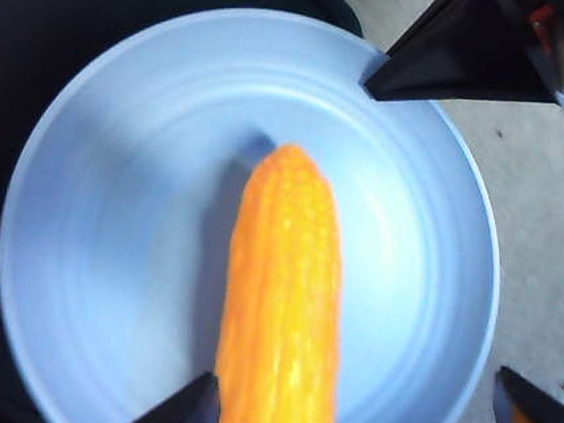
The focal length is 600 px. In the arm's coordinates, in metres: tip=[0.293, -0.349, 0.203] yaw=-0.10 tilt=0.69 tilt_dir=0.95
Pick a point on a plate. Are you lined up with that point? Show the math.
Plate: pixel (110, 188)
Where the gripper would land if it went straight down: (256, 385)
Offset right in the picture ≈ -0.053 m
Offset up in the picture ≈ 0.079 m
Picture right, in the arm's axes = (cos(yaw), sin(yaw)) = (cos(-0.10), sin(-0.10)) = (0.995, -0.100)
Picture up, in the arm's axes = (-sin(yaw), cos(yaw)) = (0.100, 0.995)
Move = offset right × picture right + offset up × picture up = -0.053 × (0.995, -0.100) + 0.079 × (0.100, 0.995) = (-0.045, 0.084) m
Target = tip + move = (0.293, -0.349) + (-0.045, 0.084) = (0.248, -0.265) m
Distance to move = √((-0.045)² + 0.084²) = 0.095 m
Lined up (within 0.02 m)? 0.095 ≥ 0.02, so no
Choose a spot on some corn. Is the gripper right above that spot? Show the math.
Corn: pixel (276, 348)
Where the gripper would land if it went straight down: (256, 385)
Offset right in the picture ≈ 0.007 m
Offset up in the picture ≈ 0.013 m
Picture right, in the arm's axes = (cos(yaw), sin(yaw)) = (cos(-0.10), sin(-0.10)) = (0.995, -0.100)
Picture up, in the arm's axes = (-sin(yaw), cos(yaw)) = (0.100, 0.995)
Move = offset right × picture right + offset up × picture up = 0.007 × (0.995, -0.100) + 0.013 × (0.100, 0.995) = (0.008, 0.012) m
Target = tip + move = (0.293, -0.349) + (0.008, 0.012) = (0.301, -0.337) m
Distance to move = √(0.008² + 0.012²) = 0.014 m
Lined up (within 0.02 m)? 0.014 < 0.02, so yes
